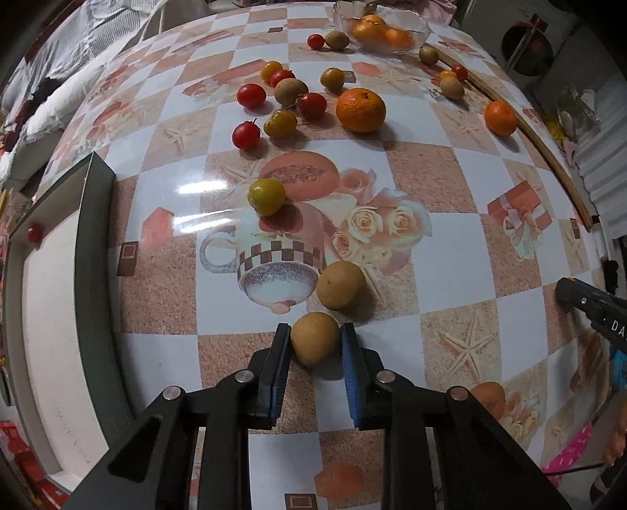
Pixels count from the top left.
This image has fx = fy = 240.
Suppose the red cherry tomato located at <247, 133> and the brown fruit located at <343, 280> swapped spots. In the image, which side of the brown fruit located at <343, 280> would the red cherry tomato located at <247, 133> then be on: right or left?
right
Claim one: the brown fruit located at <343, 280> sits left of the red cherry tomato located at <247, 133>. Claim two: the brown fruit located at <343, 280> sits right of the red cherry tomato located at <247, 133>. Which claim is true, the first claim or the second claim?
the second claim
